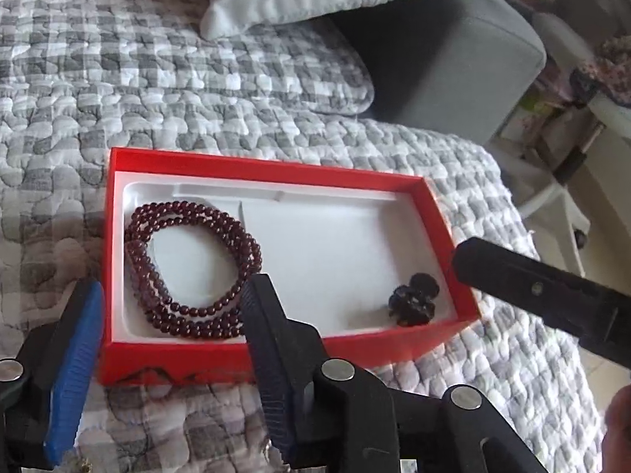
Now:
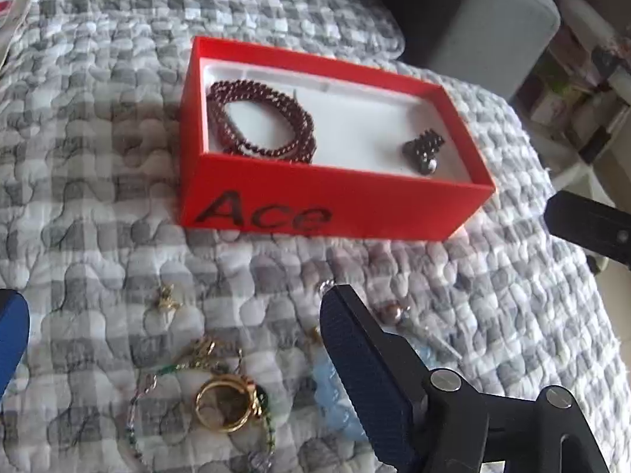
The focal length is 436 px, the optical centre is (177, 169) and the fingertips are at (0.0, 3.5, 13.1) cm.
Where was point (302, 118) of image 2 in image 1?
[247, 250]
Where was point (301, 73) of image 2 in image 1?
[249, 181]
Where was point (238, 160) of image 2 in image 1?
[156, 345]
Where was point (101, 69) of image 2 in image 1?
[13, 169]
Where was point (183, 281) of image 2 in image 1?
[104, 454]
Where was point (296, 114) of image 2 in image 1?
[241, 244]
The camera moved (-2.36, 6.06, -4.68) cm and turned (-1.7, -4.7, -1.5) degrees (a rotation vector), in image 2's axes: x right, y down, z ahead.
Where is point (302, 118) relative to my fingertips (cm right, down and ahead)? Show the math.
Match in image 1: (247, 250)
Lens distortion: small
Without the rotation = (247, 250) rotated by (1.7, 4.7, 1.5) degrees = (282, 240)
Disparity in y = 240 - 118 = 122 px
Pixels from centre = 240 - 169 = 71 px
Depth = (focal length * move down - pixels from centre * move ahead) / disparity = (436 * 6.06 - 71 * (-4.68)) / 122 = (2642.16 - (-332.28)) / 122 = 2974.44 / 122 = 24.4 cm
Right of the camera: about 7.2 cm
Down from the camera: about -2.9 cm
From the fingertips = (right, down, depth) - fingertips = (7.2, -2.9, 24.4) - (0.0, 3.5, 13.1) = (7.2, -6.4, 11.3) cm
Would the fingertips close on that exact spot? no
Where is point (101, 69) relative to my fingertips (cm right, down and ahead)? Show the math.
Match in image 1: (13, 169)
Lens distortion: small
Without the rotation = (13, 169) rotated by (1.7, 4.7, 1.5) degrees = (53, 153)
Disparity in y = 153 - 69 = 84 px
Pixels from centre = 153 - 169 = -16 px
Depth = (focal length * move down - pixels from centre * move ahead) / disparity = (436 * 6.06 - (-16) * (-4.68)) / 84 = (2642.16 - 74.88) / 84 = 2567.28 / 84 = 30.6 cm
Right of the camera: about -5.5 cm
Down from the camera: about -7.2 cm
From the fingertips = (right, down, depth) - fingertips = (-5.5, -7.2, 30.6) - (0.0, 3.5, 13.1) = (-5.5, -10.7, 17.5) cm
Would the fingertips close on that exact spot? no
